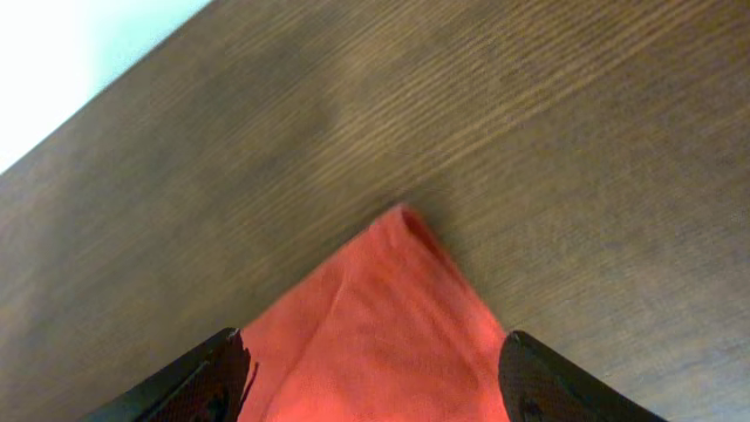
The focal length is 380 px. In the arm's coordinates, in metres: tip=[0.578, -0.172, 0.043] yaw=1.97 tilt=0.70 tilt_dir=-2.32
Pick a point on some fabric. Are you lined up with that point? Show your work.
Fabric: pixel (376, 341)
Going straight down, the gripper lands at: (412, 331)
Offset right in the picture: about -0.014 m
Offset up in the picture: about -0.004 m
Picture right, in the arm's axes = (cos(yaw), sin(yaw)) = (cos(1.97), sin(1.97)) = (-0.389, 0.921)
Picture up, in the arm's axes = (-sin(yaw), cos(yaw)) = (-0.921, -0.389)
Move = offset right * picture right + offset up * picture up = -0.014 * (-0.389, 0.921) + (-0.004) * (-0.921, -0.389) = (0.009, -0.011) m
New position = tip + move = (0.578, -0.172) + (0.009, -0.011) = (0.587, -0.183) m
Length of the move = sqrt(0.009^2 + (-0.011)^2) = 0.014 m
Lined up (within 0.02 m)? 0.014 < 0.02, so yes
